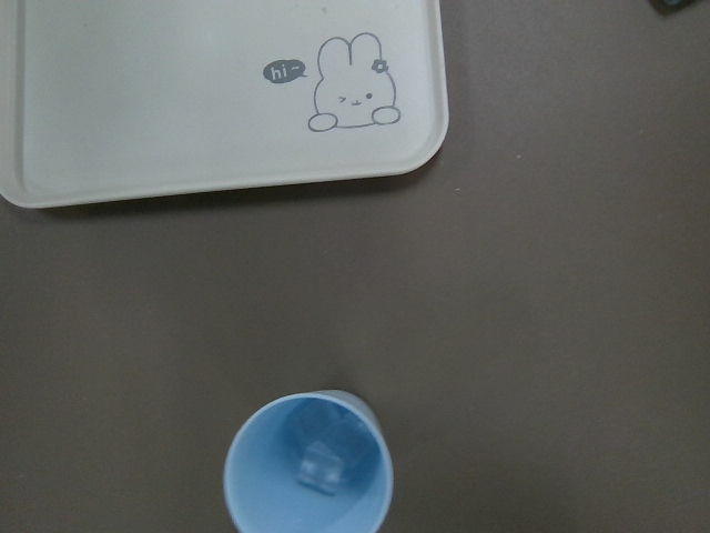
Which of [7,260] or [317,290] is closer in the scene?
[317,290]

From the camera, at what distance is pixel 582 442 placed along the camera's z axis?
29.6 centimetres

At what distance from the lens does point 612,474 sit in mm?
293

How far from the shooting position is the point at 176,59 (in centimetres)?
34.8

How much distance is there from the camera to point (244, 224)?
1.090ft

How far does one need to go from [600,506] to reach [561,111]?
0.769 feet

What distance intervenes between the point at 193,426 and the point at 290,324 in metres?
0.089

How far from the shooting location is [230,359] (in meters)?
0.325

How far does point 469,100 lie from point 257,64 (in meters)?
0.141

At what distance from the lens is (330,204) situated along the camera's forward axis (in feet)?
1.073

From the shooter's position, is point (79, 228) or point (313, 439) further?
point (79, 228)

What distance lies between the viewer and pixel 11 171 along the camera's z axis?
351mm

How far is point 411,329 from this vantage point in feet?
1.030

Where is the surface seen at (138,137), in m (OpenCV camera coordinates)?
(-0.147, -0.086, 0.345)

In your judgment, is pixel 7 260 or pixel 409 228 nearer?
pixel 409 228

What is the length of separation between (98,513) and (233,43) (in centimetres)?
31.8

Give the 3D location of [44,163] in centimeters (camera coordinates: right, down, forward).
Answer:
(-21.4, -6.9, 35.1)

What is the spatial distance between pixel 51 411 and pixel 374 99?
0.292 metres

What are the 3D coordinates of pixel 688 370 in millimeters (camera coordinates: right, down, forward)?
(191, 61, 294)

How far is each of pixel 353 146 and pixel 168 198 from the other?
0.418 ft

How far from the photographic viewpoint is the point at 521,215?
0.313 metres
